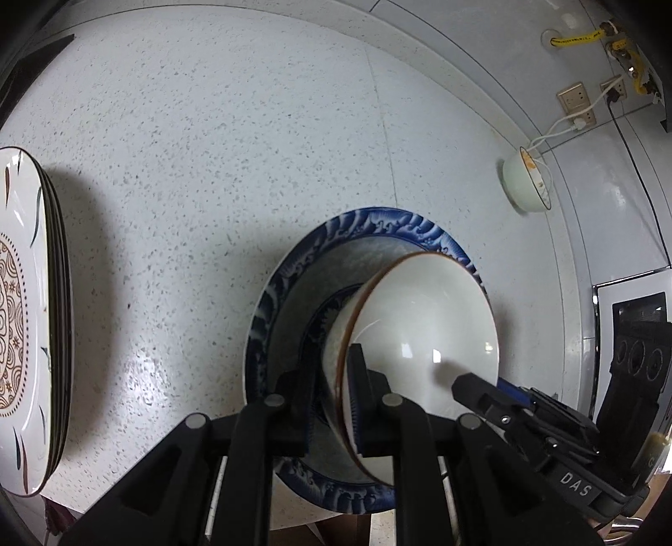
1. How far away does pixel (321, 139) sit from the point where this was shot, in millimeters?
~186 millimeters
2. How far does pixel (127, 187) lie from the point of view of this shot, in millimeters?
~111 millimeters
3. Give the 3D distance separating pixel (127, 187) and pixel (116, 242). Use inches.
~1.4 inches
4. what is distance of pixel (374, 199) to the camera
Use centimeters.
~19.9 centimeters
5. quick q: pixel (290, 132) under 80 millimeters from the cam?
no
